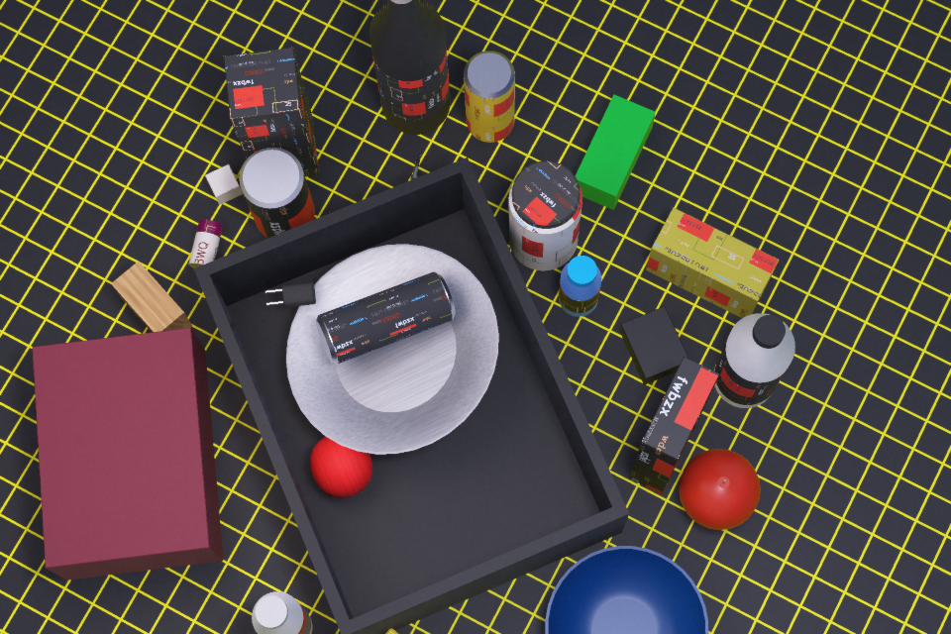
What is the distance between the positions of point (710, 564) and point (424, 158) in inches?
21.04

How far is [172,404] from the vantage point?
72.75 inches

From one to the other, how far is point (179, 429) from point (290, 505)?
0.14m

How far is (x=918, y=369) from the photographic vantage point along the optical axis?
6.367 feet

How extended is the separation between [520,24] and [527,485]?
0.52 m

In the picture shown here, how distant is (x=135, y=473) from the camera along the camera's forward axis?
1830 mm

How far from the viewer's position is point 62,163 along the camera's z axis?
6.624ft

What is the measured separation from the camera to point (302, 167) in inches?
78.02

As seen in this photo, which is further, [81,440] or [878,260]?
[878,260]

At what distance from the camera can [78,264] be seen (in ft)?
6.52

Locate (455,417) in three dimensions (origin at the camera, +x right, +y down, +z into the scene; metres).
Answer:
(-0.020, 0.101, 1.847)

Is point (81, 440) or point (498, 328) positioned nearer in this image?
point (81, 440)

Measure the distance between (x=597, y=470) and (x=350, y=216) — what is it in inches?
14.15

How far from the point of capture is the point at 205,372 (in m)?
1.94

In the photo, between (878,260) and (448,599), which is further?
(878,260)

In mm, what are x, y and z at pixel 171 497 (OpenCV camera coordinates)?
(-300, 179, 1823)

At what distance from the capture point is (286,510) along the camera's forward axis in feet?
6.28

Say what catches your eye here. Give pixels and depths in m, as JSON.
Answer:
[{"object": "block", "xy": [614, 151], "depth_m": 1.964}, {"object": "plug", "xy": [296, 294], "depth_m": 1.901}]
